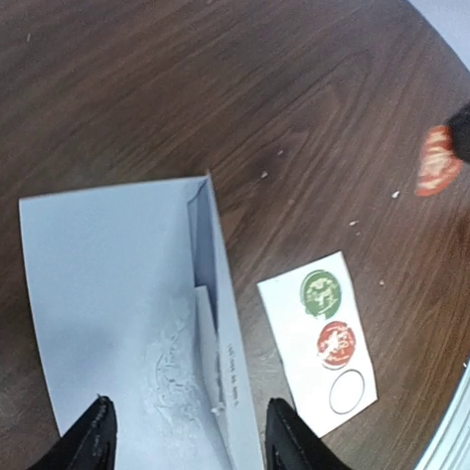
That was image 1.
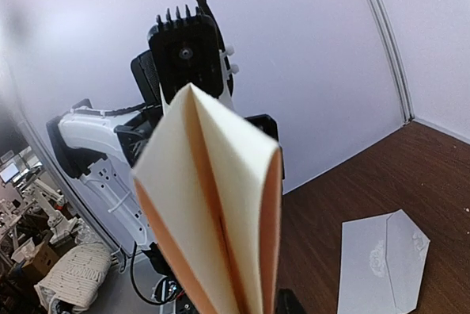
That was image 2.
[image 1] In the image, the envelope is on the left.
